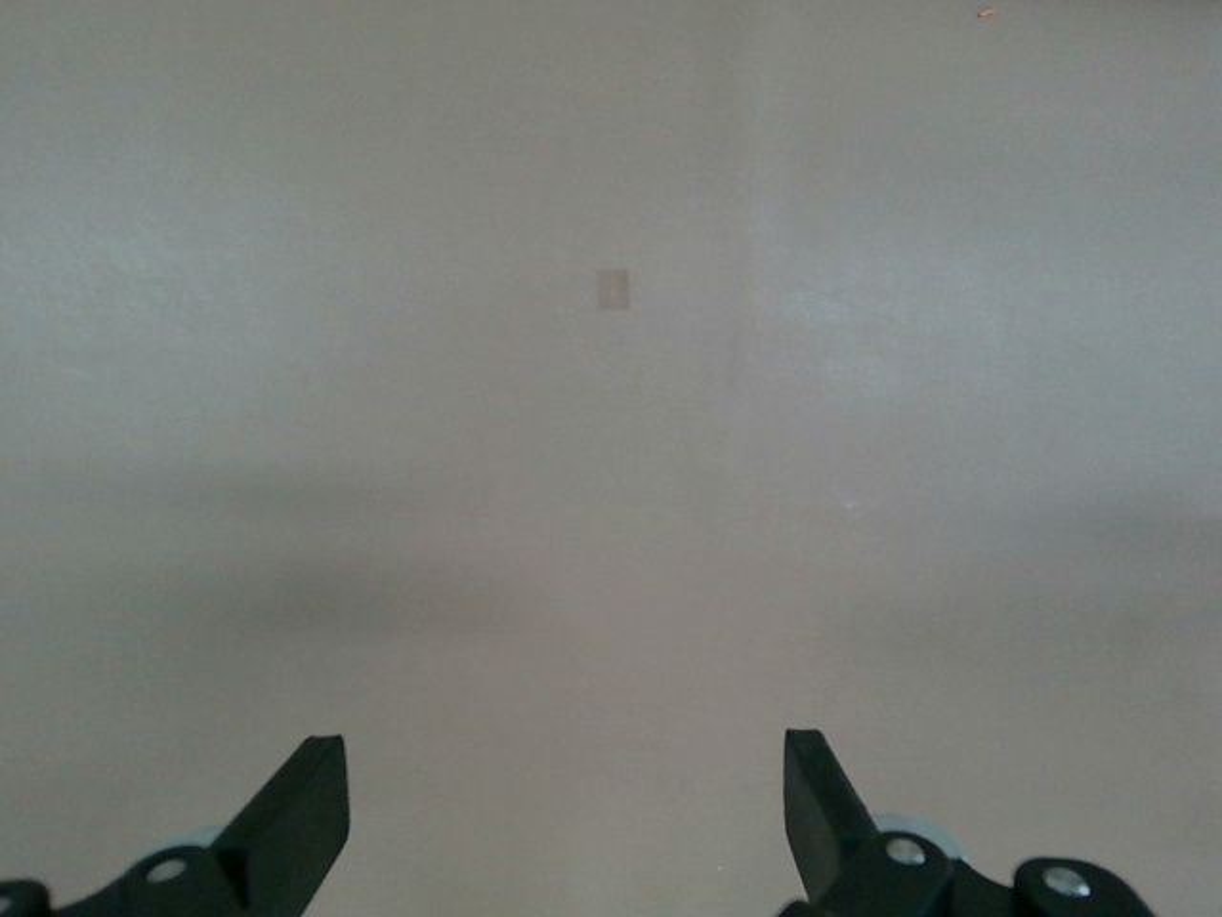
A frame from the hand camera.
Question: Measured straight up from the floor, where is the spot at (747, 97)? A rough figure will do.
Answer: about 0 cm

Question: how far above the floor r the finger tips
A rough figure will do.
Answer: about 40 cm

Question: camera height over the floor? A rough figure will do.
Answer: about 56 cm

